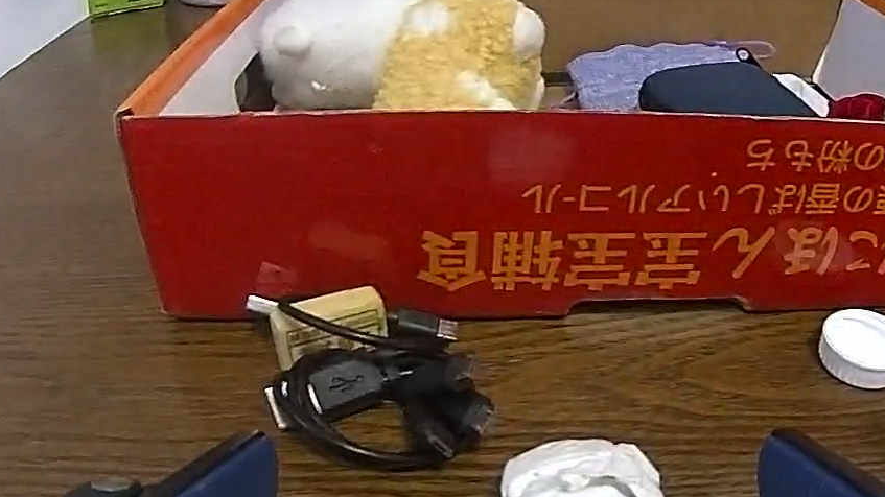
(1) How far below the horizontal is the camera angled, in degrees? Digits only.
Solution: 32
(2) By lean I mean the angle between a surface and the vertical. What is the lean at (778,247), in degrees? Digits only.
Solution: 4
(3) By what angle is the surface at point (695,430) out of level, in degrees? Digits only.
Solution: 0
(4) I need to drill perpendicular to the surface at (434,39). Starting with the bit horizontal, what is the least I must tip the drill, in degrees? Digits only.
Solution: 58
